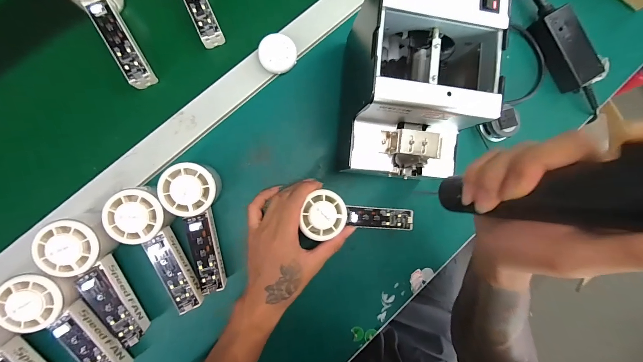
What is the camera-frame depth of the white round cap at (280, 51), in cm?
36.9
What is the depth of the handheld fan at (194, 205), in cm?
33.1
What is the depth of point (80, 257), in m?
0.29
